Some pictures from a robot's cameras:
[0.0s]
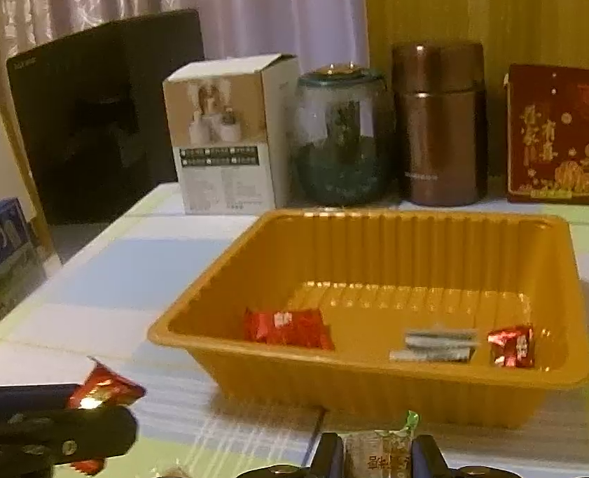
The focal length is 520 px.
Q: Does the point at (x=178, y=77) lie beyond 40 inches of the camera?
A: No.
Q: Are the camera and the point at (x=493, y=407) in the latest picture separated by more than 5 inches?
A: Yes.
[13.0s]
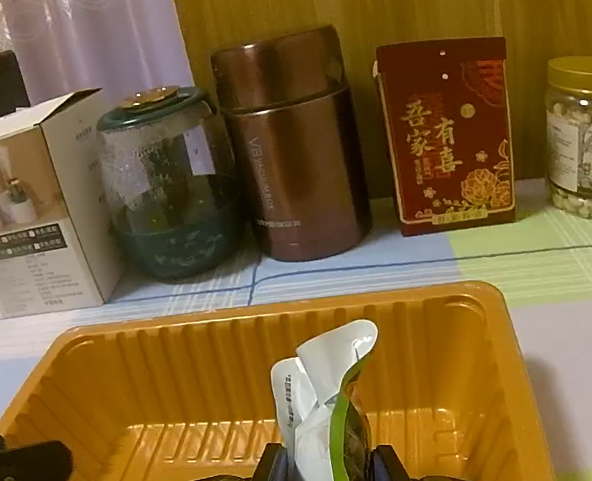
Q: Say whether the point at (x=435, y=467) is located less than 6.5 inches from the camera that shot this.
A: No.
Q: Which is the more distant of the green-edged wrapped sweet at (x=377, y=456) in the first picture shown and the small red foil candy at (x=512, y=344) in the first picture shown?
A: small red foil candy
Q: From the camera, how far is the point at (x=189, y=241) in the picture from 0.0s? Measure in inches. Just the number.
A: 24.2
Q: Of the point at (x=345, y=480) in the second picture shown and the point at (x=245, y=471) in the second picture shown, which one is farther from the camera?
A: point at (x=245, y=471) in the second picture shown
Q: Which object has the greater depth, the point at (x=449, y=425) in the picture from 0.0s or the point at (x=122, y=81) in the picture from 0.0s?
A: point at (x=122, y=81) in the picture from 0.0s
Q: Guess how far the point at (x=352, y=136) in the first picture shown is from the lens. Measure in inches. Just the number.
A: 23.8
